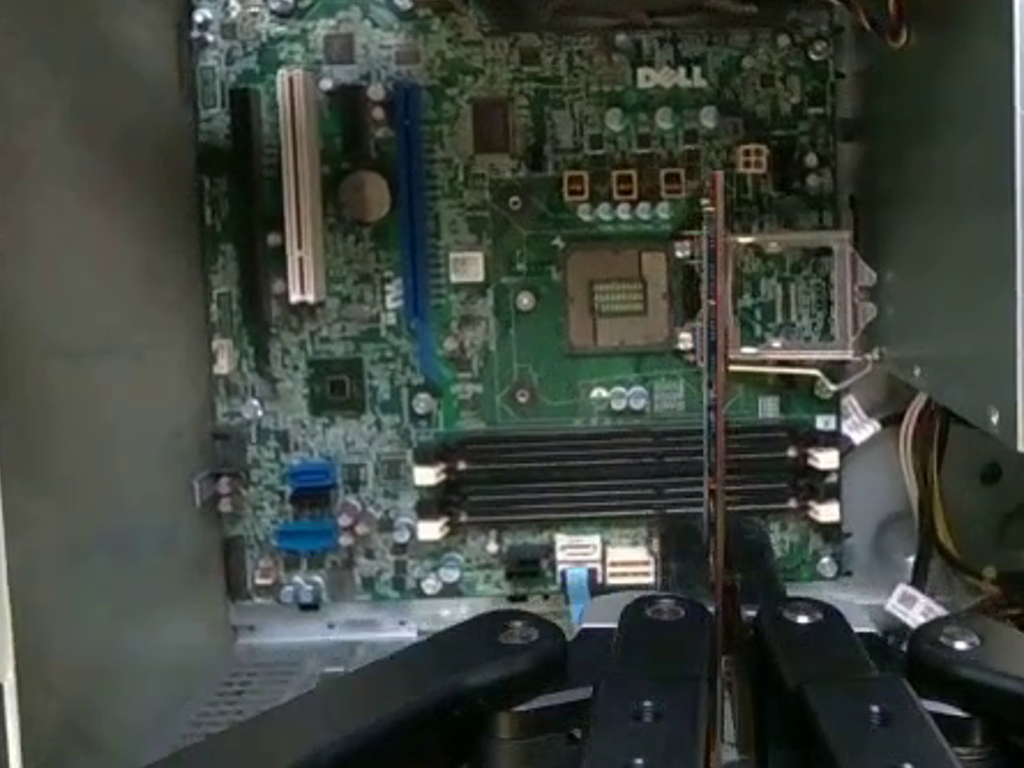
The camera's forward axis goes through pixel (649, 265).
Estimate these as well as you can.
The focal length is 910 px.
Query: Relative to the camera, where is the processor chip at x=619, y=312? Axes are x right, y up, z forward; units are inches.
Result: -0.5, -0.7, 14.0
